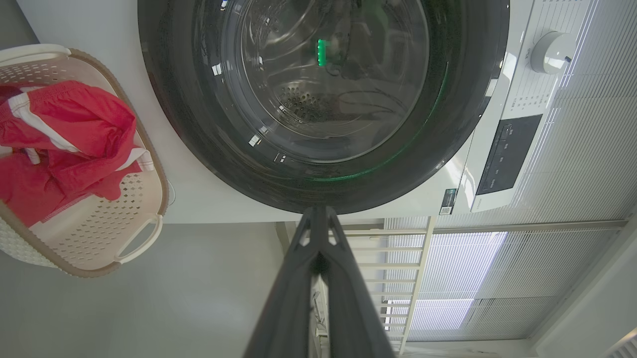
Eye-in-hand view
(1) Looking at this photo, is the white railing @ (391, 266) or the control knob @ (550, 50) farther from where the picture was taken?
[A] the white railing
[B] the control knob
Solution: [A]
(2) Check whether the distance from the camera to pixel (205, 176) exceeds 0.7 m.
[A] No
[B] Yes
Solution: [A]
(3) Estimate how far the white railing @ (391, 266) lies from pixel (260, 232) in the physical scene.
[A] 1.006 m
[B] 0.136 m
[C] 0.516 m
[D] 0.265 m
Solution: [A]
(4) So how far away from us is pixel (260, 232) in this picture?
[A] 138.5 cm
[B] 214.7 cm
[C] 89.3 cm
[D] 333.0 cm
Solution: [A]
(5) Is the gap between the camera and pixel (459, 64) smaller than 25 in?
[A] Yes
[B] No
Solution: [A]
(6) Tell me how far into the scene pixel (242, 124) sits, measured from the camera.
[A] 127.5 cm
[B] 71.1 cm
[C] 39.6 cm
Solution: [C]
